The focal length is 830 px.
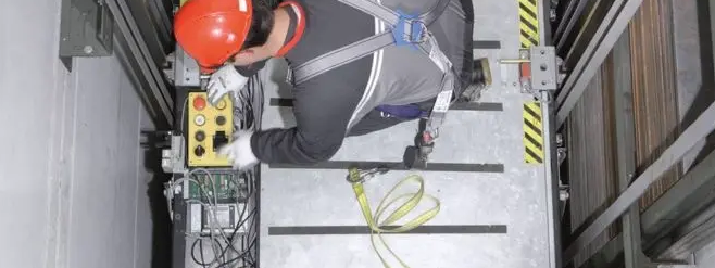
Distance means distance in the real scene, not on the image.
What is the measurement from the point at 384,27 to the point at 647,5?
136cm

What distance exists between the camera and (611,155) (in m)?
4.31

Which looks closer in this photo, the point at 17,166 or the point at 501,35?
the point at 17,166

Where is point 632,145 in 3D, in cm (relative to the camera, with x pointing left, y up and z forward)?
(-133, -6, 403)

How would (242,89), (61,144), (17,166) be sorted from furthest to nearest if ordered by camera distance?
1. (242,89)
2. (61,144)
3. (17,166)

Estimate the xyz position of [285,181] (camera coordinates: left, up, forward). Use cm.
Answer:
(38, -25, 437)

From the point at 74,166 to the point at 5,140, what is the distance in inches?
32.8

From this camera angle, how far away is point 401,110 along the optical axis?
13.2 feet

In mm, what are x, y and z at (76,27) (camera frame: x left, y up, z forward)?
(1038, 393, 3052)

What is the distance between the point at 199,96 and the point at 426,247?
1418 mm

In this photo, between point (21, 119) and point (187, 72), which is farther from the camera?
point (187, 72)

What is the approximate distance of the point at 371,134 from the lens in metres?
4.44

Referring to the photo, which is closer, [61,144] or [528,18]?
[61,144]

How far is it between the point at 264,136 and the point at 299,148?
320 mm

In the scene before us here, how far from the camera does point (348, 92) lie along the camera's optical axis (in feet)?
10.9

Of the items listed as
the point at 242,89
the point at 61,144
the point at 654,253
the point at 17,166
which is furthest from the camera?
the point at 242,89

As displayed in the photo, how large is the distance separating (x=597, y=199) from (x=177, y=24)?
2514 mm

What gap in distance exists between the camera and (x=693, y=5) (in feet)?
11.4

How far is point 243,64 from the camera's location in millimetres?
3495

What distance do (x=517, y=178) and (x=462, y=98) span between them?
0.54m

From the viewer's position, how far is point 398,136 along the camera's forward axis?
4452 mm

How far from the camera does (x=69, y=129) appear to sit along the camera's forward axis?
3147mm

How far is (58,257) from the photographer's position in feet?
9.85
